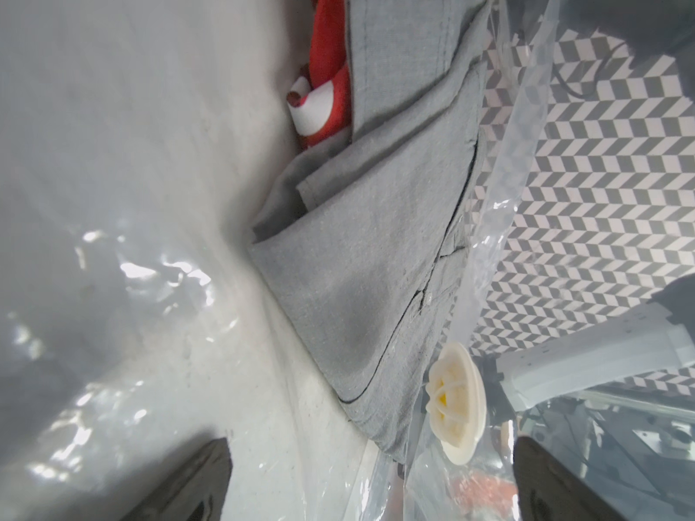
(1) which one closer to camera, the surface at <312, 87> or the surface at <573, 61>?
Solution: The surface at <312, 87>, it seems.
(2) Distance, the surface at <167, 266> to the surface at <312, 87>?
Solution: roughly 0.070m
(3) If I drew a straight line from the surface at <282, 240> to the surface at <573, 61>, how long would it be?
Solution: roughly 0.536m
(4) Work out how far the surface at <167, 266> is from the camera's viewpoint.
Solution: Somewhere near 0.066m.
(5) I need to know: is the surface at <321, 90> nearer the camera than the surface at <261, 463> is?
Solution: Yes
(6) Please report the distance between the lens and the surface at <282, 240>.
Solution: 0.085m or so.
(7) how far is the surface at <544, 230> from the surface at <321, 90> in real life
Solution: About 0.598m, straight-line.
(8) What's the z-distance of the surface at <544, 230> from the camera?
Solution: Maybe 0.557m.
